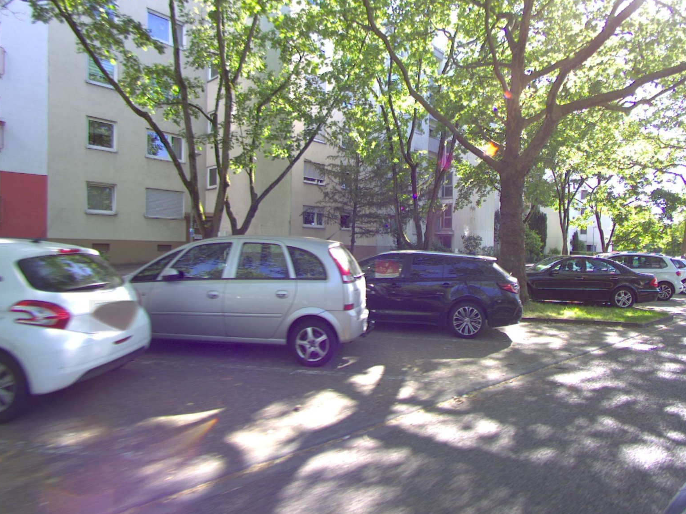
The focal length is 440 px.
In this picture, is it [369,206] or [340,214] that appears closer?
[369,206]

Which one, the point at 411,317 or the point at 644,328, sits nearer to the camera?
the point at 411,317

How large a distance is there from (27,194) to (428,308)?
1784cm

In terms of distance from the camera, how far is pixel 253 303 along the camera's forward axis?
565 cm

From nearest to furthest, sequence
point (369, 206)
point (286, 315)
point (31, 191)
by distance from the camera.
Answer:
point (286, 315) → point (31, 191) → point (369, 206)

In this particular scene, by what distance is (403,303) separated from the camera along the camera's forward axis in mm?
7768

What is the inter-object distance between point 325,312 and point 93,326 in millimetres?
2541

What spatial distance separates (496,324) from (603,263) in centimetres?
801

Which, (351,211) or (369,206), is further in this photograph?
(351,211)

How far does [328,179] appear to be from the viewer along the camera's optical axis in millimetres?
29733

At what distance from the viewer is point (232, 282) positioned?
18.8 ft

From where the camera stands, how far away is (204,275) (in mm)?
6174

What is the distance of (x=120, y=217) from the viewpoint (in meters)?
20.6

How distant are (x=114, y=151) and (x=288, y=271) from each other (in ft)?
59.6

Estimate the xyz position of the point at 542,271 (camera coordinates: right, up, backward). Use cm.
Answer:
(561, -39, -1232)

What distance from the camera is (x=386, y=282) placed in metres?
7.86

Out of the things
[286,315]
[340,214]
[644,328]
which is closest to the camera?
[286,315]

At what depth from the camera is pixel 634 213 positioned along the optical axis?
43875mm

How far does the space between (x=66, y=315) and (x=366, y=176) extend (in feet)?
83.0

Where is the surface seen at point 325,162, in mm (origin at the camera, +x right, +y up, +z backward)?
(-1116, 6056, -29568)

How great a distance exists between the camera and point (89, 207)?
1999 centimetres

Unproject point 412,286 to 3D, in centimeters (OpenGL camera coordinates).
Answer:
(121, -49, -774)

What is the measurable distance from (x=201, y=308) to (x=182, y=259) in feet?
2.35
